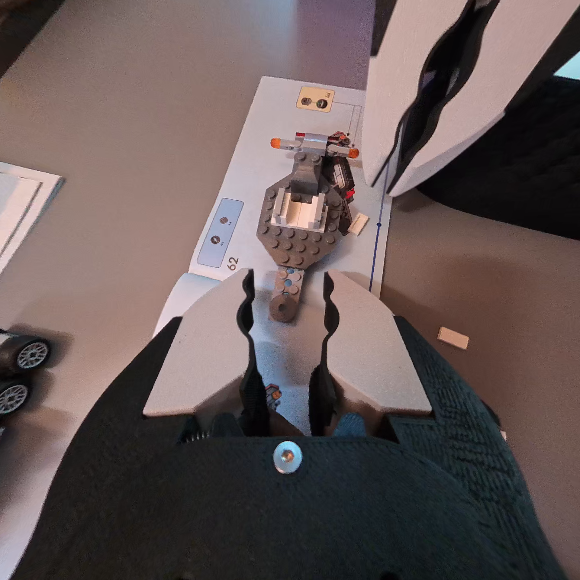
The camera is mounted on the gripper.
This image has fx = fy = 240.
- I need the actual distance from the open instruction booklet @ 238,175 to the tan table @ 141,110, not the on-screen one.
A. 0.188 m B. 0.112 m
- B.
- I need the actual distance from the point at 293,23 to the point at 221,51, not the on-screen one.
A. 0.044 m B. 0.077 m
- B.
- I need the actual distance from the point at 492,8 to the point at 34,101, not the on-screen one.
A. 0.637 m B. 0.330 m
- B.
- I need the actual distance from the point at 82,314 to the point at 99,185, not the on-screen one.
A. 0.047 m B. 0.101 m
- B.
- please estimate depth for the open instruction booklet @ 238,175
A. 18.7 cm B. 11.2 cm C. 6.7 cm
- A.
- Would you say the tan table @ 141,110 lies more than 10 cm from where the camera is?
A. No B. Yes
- B.
